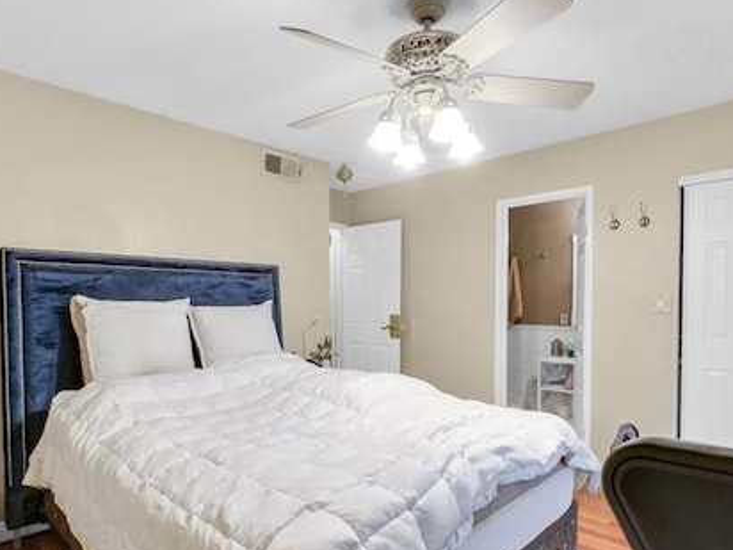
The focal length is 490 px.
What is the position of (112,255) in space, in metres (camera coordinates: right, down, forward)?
(-1.48, -0.11, 2.83)

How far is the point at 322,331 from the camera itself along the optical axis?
4049 mm

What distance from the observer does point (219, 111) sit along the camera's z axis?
304cm

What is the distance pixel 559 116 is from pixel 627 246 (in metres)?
0.96

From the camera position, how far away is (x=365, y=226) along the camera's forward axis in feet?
15.7

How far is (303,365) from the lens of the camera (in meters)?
2.79

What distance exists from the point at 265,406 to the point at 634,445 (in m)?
1.91

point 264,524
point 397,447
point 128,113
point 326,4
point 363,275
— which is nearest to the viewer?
point 264,524

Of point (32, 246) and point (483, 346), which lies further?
point (483, 346)

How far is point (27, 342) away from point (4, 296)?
256 mm

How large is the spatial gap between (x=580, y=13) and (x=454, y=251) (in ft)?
7.85

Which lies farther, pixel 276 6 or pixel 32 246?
pixel 32 246

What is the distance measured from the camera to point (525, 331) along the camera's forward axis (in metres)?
4.85

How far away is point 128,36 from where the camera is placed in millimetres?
2187

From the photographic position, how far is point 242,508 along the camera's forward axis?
1.22 metres

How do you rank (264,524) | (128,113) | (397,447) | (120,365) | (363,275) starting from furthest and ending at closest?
(363,275)
(128,113)
(120,365)
(397,447)
(264,524)

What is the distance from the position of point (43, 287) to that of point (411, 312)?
292 centimetres

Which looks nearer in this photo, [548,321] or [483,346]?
[483,346]

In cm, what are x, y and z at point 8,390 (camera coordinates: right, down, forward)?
(-178, 58, 239)

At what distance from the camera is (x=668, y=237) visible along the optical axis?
122 inches

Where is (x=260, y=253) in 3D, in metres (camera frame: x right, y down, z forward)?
(-0.79, -0.15, 3.65)

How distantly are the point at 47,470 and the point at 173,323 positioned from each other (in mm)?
907

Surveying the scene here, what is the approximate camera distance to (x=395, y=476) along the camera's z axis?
4.55 feet
